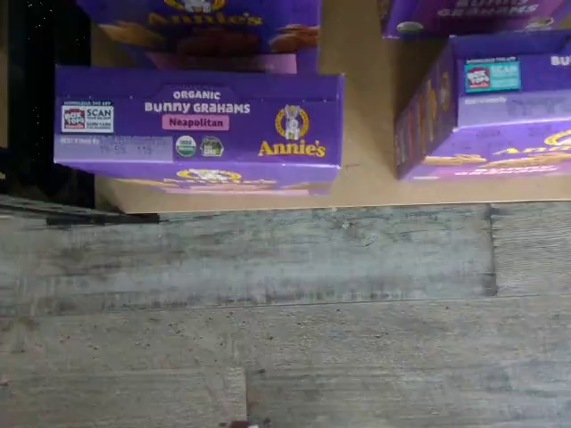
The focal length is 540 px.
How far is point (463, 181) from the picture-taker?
44.2 centimetres

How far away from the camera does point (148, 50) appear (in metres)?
0.370

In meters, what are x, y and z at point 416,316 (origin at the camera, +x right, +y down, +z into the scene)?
(0.116, 0.088, 0.510)

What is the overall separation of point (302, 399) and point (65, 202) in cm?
27.5

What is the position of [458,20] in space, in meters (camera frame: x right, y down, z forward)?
(0.125, -0.155, 0.412)

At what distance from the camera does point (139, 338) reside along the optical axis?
52.4 centimetres

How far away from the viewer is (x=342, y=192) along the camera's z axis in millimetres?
453

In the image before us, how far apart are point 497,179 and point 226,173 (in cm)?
25.8

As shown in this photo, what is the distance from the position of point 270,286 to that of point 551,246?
0.876 ft

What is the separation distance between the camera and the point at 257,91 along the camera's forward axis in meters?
0.253

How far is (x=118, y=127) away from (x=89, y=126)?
0.014 metres

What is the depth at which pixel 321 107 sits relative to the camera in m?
0.252

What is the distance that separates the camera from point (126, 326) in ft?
1.725

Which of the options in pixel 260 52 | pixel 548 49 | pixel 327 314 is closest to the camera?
pixel 548 49

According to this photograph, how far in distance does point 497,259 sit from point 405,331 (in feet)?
0.359

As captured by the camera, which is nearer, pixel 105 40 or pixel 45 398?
pixel 105 40

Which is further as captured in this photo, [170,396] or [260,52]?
[170,396]

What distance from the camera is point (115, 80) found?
25.6 cm

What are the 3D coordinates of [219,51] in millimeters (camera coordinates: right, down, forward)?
(-49, -116, 365)

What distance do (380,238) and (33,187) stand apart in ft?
0.990

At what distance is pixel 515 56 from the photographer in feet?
0.815

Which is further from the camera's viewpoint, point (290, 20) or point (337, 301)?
point (337, 301)

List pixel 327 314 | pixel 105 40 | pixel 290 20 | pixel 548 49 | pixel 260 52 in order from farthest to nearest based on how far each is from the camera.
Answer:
pixel 327 314 → pixel 105 40 → pixel 260 52 → pixel 290 20 → pixel 548 49
